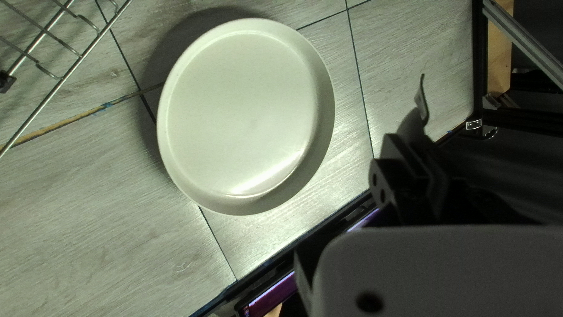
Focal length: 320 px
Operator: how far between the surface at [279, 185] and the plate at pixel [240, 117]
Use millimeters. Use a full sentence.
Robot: The estimated distance from the plate at pixel [240, 117] to the surface at [279, 185] is 121mm.
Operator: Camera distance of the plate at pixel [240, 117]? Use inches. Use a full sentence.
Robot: Along the camera's viewing axis, the plate at pixel [240, 117] is 16.2in out.
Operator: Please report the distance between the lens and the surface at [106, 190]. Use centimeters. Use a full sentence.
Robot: The camera sees the surface at [106, 190] at a depth of 35.2cm.
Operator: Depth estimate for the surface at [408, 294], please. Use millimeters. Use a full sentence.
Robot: The camera sees the surface at [408, 294] at a depth of 65mm.
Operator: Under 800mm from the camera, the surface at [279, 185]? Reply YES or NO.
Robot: YES
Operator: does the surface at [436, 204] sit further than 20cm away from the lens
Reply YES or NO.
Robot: NO
